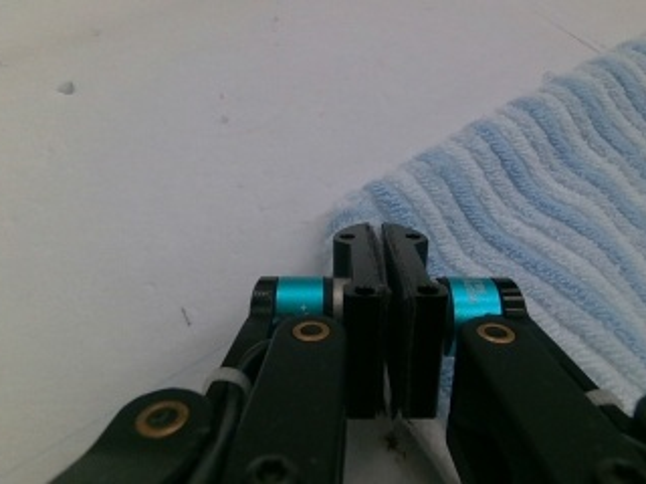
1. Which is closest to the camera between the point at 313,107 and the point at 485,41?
That's the point at 313,107.
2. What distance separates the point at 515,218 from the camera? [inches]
4 inches from the camera.
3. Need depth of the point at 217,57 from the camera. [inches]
The camera is 7 inches from the point at 217,57.
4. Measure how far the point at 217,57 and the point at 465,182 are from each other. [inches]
~4 inches
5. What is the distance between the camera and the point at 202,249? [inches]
Roughly 5 inches from the viewpoint.
